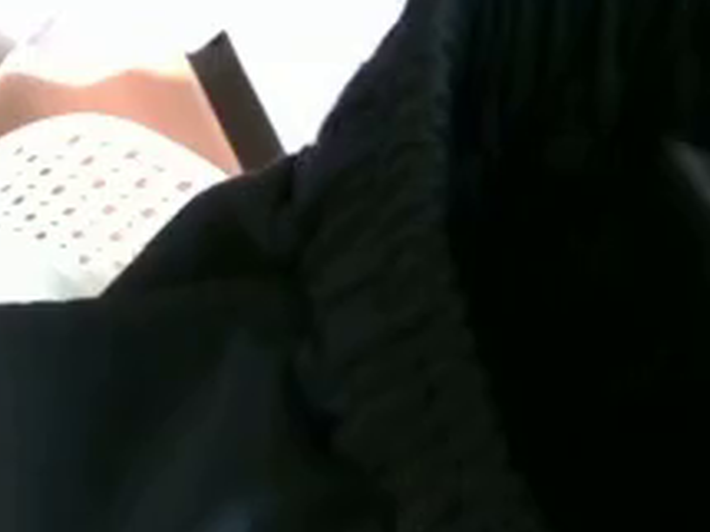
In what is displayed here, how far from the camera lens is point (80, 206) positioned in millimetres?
1116

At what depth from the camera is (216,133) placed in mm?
1519

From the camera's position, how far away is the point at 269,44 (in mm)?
1456

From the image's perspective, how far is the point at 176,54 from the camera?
1515 millimetres

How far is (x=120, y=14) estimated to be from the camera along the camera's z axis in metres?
1.29

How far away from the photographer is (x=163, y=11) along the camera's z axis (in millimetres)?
1345
